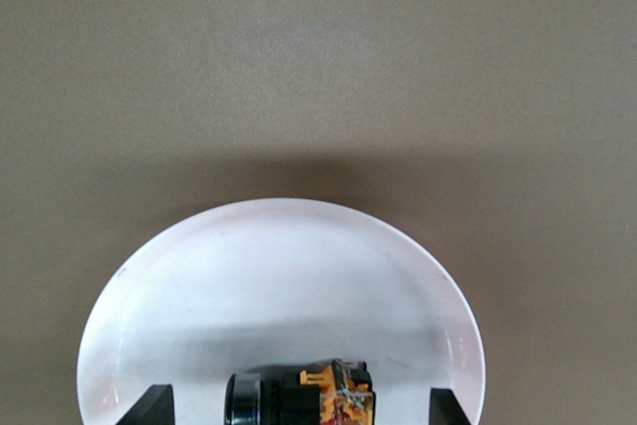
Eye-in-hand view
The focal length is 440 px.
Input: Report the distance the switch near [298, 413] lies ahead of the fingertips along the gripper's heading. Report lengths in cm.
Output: 2.4 centimetres in the pointing direction.
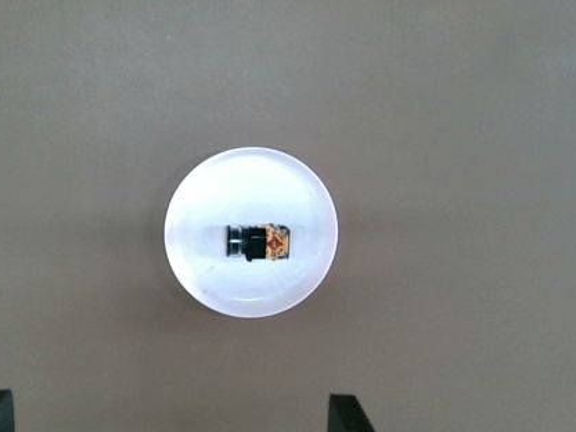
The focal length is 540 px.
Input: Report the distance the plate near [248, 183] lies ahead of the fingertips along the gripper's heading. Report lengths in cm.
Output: 42.4 centimetres in the pointing direction.
